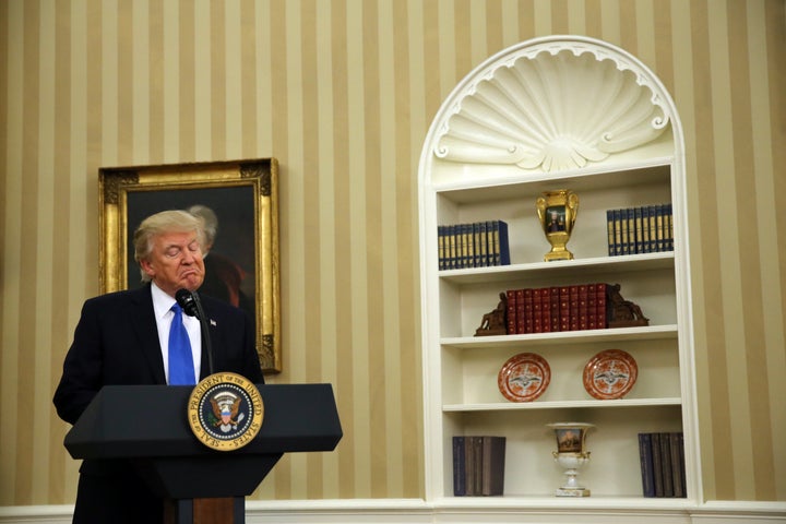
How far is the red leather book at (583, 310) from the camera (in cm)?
495.3
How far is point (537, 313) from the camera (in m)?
5.020
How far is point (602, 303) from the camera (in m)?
4.934
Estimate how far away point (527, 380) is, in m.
5.156
